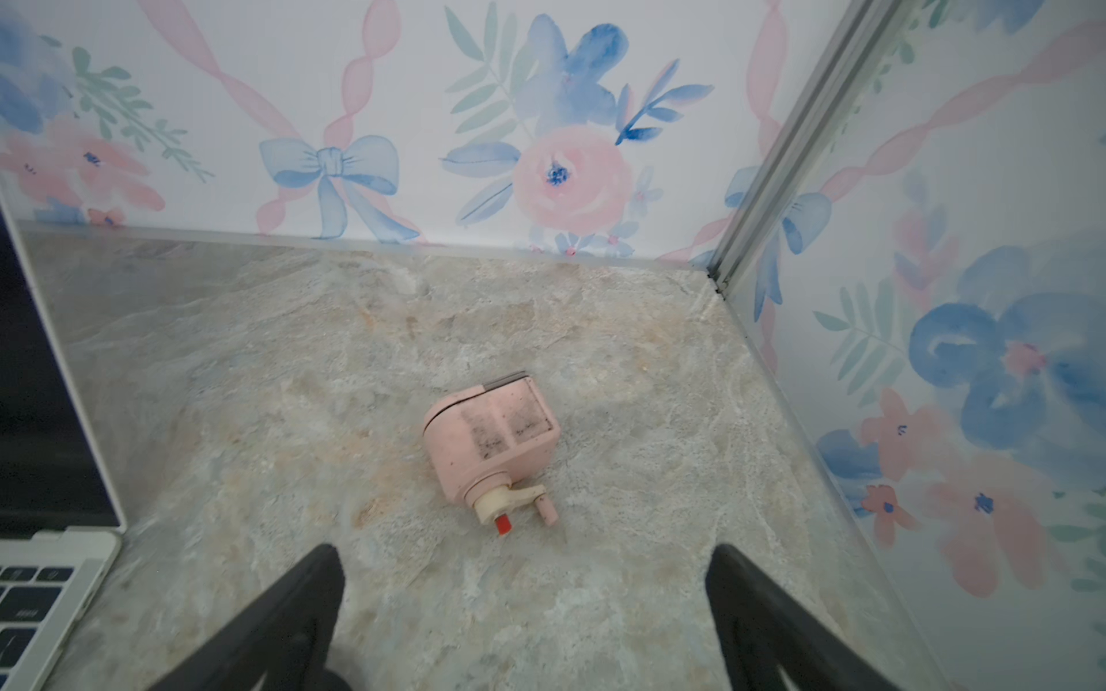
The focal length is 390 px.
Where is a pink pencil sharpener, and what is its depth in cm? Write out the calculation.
Location: (489, 428)
Edge pixels: (439, 480), (557, 440)
Size in the image = √((557 − 439)² + (480 − 440)²) = 125 px
True size ≈ 8.6 cm
Depth = focal length × true size / size in the image = 390 × 8.6 / 125 = 26.8 cm
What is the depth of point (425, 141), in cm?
41.8
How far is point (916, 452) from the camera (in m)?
0.32
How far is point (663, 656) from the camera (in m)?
0.25
